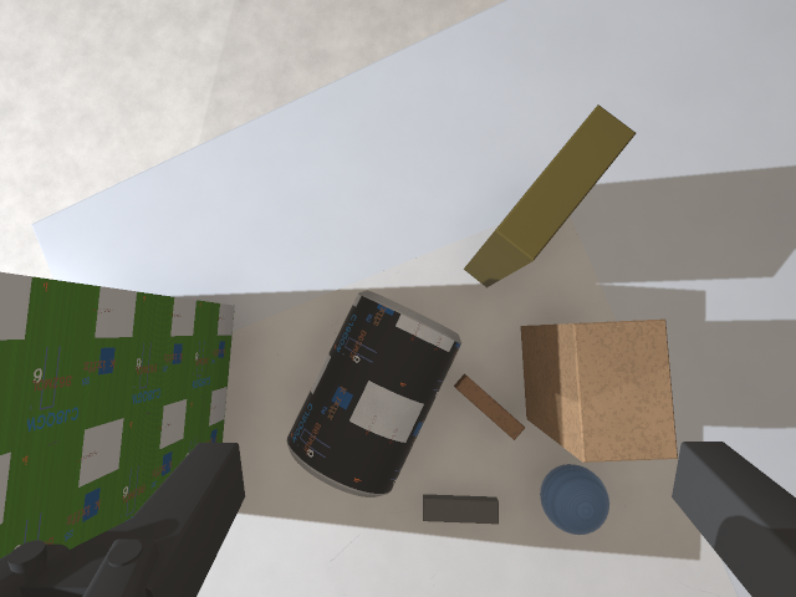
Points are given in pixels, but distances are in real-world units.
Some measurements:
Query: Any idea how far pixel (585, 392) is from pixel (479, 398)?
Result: 102 mm
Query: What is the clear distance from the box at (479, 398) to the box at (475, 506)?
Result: 44 mm
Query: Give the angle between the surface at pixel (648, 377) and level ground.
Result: 0°
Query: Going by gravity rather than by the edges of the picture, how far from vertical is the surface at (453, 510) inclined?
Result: 90°
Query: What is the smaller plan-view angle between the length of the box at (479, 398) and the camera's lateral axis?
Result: 42°
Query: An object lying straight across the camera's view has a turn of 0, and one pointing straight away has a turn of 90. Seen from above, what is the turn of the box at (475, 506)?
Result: 1°
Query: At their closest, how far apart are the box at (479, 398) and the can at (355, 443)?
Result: 16 mm
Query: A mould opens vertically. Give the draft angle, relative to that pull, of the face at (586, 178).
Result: 90°
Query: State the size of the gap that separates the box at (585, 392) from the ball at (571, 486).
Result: 27 mm
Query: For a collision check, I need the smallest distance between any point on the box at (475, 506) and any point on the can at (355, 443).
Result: 32 mm
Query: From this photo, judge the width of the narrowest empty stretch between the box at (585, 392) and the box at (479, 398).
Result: 5 mm
